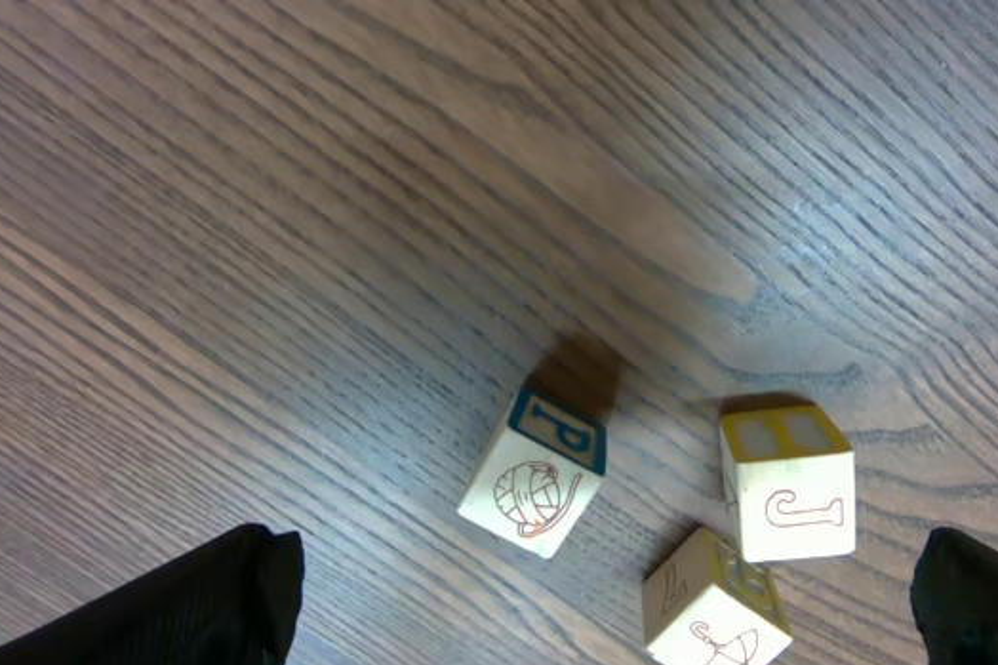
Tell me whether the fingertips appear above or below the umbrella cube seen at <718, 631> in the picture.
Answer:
above
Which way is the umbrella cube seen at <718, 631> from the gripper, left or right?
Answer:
right
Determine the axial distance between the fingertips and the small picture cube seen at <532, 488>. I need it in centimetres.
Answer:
5.9
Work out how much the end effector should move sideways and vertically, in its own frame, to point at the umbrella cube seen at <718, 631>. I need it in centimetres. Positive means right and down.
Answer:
(3.9, 7.7)
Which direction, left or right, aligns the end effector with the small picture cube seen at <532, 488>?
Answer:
left
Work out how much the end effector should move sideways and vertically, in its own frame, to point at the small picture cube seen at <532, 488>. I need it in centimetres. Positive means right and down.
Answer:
(-1.3, 3.3)
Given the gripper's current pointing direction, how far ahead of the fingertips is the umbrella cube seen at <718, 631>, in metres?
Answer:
0.050
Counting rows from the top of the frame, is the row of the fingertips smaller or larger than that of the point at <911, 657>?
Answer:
smaller
